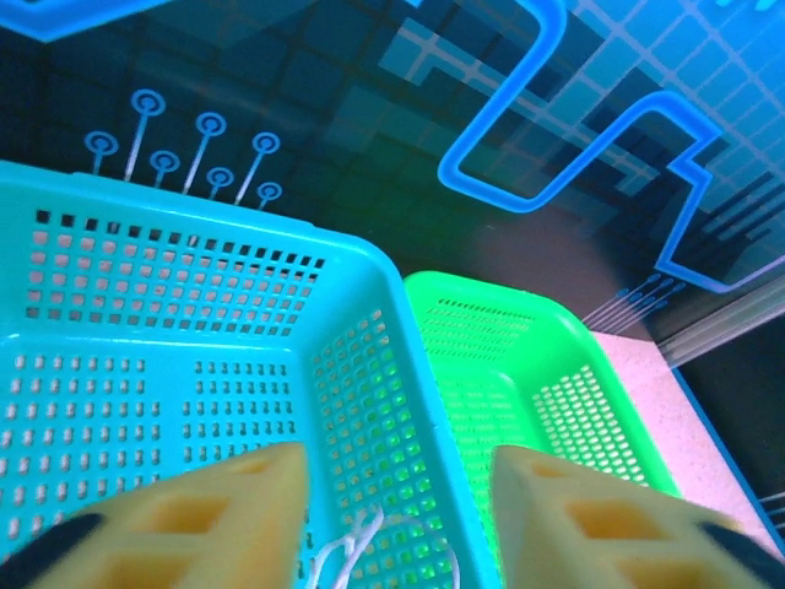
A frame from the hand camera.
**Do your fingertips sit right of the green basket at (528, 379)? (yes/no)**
No.

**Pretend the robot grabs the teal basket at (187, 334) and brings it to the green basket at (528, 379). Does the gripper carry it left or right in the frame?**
Right.

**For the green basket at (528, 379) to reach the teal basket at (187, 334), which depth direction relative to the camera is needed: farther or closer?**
Closer.

